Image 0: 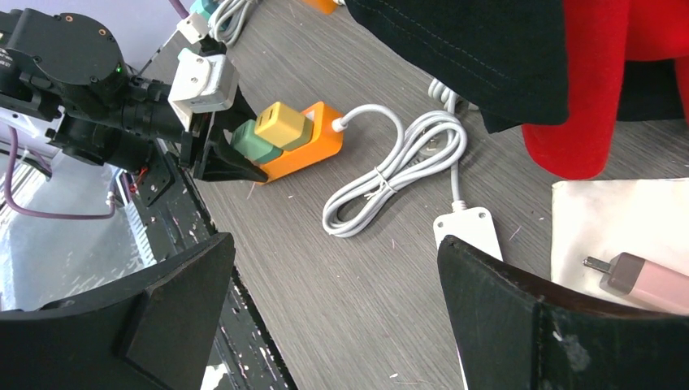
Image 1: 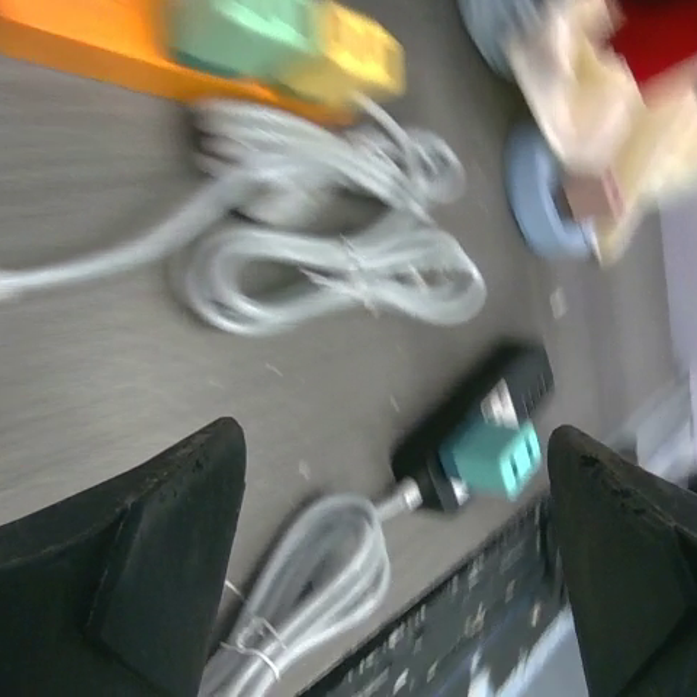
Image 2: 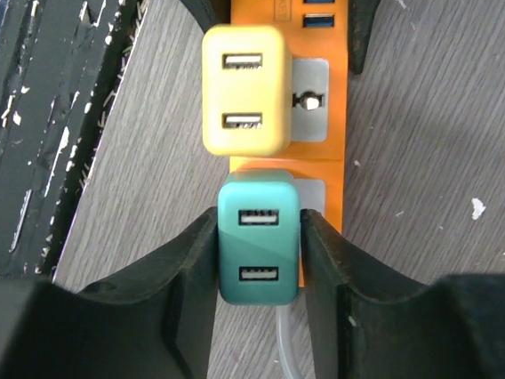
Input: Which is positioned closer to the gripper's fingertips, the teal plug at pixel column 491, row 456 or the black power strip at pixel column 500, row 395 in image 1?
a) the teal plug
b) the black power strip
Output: a
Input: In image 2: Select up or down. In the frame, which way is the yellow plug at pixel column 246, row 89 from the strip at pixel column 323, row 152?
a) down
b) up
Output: b
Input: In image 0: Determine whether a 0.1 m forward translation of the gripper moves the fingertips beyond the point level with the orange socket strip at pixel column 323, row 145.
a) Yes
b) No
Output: b
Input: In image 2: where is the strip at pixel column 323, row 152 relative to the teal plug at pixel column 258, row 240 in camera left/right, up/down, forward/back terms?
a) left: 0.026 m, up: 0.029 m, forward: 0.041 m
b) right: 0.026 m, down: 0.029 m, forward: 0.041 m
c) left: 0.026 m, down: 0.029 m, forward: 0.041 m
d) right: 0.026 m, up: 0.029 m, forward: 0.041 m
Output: d
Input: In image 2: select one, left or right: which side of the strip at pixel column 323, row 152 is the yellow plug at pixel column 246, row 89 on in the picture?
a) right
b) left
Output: b
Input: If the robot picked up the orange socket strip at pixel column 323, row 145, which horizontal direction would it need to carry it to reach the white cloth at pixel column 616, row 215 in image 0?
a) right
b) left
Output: a
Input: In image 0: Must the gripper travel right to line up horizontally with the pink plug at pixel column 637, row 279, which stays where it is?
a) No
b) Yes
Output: b
